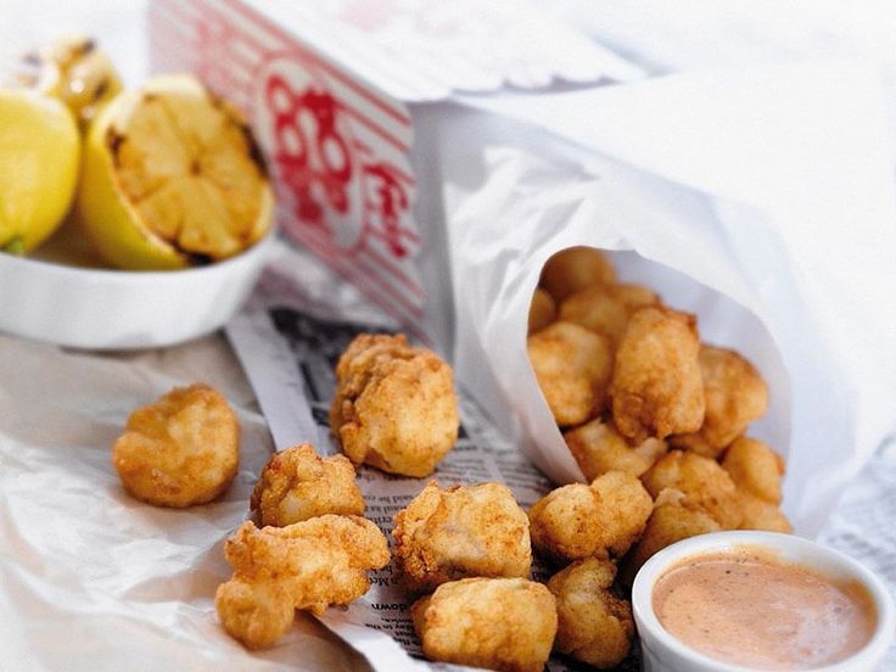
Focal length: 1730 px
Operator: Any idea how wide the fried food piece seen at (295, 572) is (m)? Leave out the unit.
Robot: 0.024
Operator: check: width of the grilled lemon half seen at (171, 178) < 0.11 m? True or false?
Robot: true
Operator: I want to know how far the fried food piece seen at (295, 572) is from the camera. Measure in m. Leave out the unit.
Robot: 0.441
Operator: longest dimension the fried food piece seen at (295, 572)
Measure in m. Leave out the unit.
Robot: 0.047
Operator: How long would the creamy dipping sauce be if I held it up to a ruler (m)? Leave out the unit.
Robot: 0.058
